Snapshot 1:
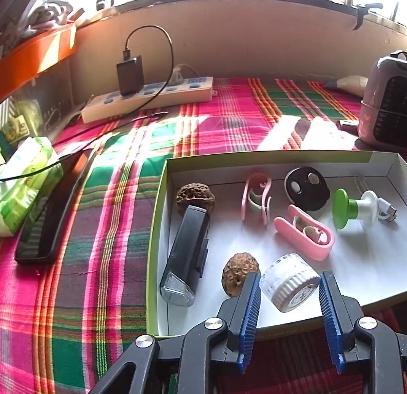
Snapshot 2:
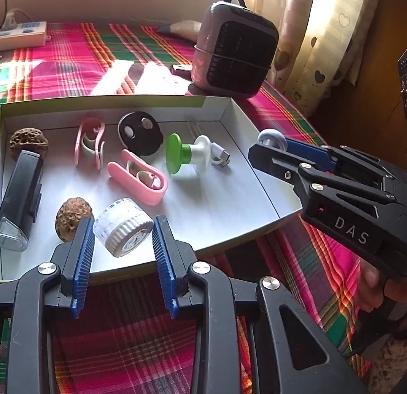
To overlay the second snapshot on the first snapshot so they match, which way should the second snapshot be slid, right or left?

right

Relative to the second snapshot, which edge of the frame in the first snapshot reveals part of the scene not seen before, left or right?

left

